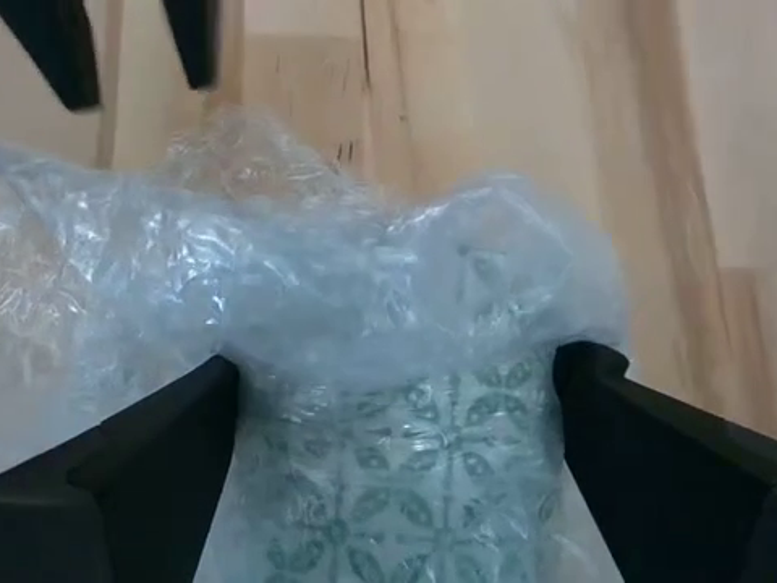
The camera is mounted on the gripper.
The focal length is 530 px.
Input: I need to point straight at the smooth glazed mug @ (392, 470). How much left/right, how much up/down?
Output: left by 0.2 cm, down by 1.6 cm
